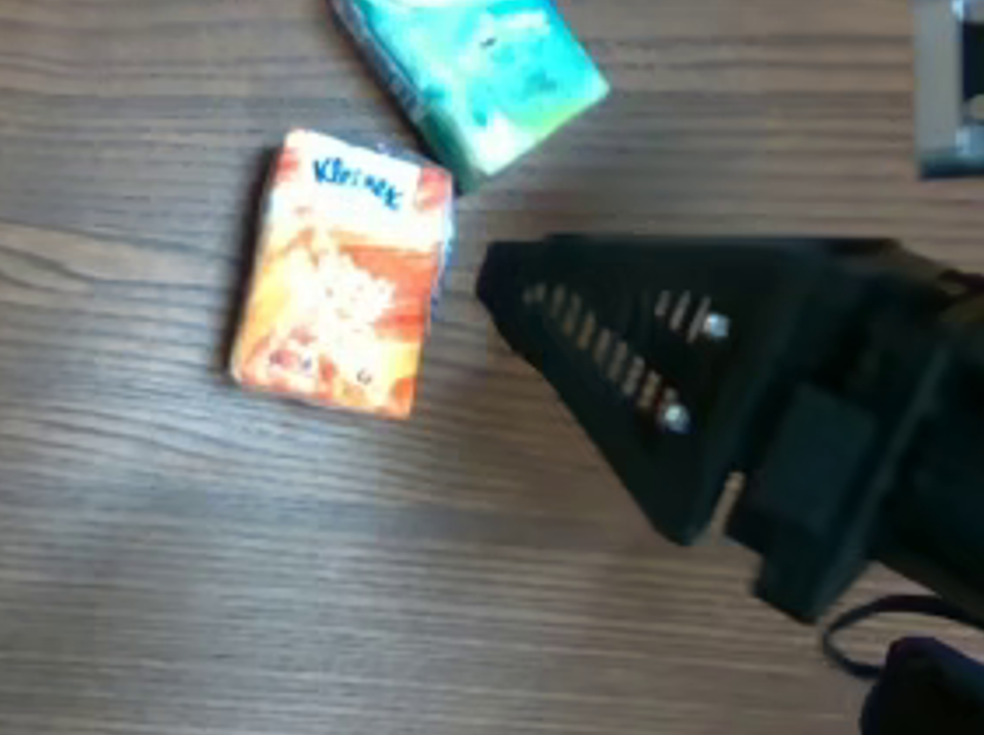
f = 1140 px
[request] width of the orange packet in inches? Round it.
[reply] About 2 inches.
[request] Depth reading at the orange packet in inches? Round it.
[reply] About 13 inches.
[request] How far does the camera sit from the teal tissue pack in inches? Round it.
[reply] About 13 inches.
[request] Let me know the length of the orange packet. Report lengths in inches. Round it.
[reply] About 3 inches.
